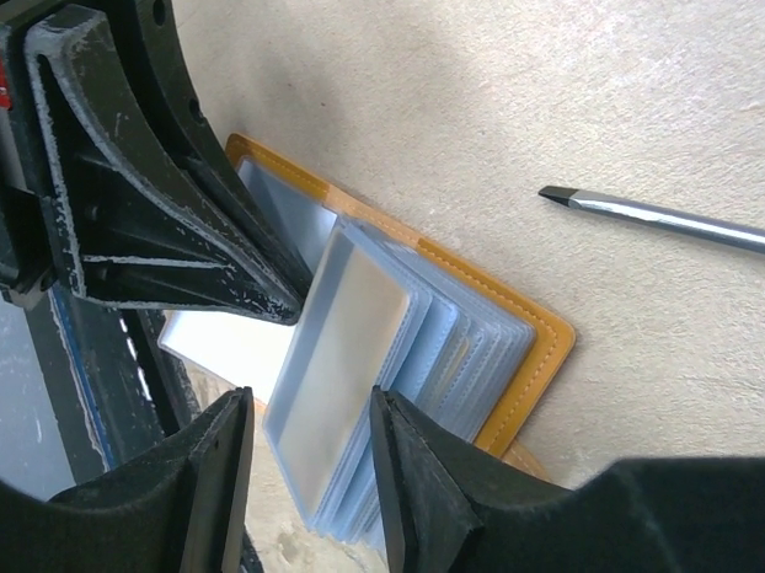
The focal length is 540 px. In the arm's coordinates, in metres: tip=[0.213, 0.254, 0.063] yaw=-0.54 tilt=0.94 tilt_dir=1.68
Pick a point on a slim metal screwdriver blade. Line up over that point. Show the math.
Slim metal screwdriver blade: at (764, 241)
Going straight down, the gripper lands at: (359, 363)
Error right in the image ≈ 0.095 m
Error up in the image ≈ 0.038 m
Image right, in the arm's axes = (cos(yaw), sin(yaw)) = (cos(-0.54), sin(-0.54)) = (0.858, -0.514)
Image up, in the arm's axes = (-sin(yaw), cos(yaw)) = (0.514, 0.858)
Move = error right × image right + error up × image up = 0.095 × (0.858, -0.514) + 0.038 × (0.514, 0.858) = (0.101, -0.016) m
Target = tip + move = (0.213, 0.254) + (0.101, -0.016) = (0.314, 0.238) m
Length of the move = √(0.101² + (-0.016)²) = 0.102 m
Lined up already (within 0.02 m)? 0.102 ≥ 0.02, so no
